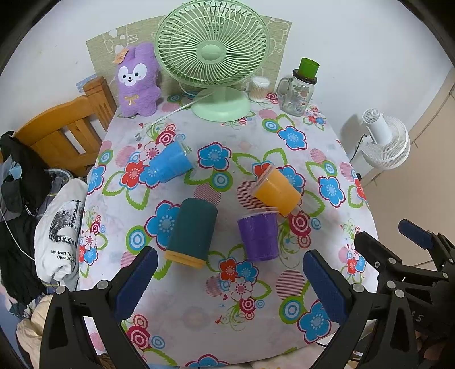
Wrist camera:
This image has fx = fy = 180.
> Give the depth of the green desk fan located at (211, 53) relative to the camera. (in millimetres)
226 millimetres.
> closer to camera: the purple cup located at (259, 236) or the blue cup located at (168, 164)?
The purple cup sits closer.
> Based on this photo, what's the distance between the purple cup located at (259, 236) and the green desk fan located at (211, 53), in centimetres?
Best guess: 32.0 centimetres.
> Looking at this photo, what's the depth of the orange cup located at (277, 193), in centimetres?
It's about 29.3 centimetres away.
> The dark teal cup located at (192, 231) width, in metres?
0.064 metres, roughly.
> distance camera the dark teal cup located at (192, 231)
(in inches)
The dark teal cup located at (192, 231) sits about 10.2 inches away.
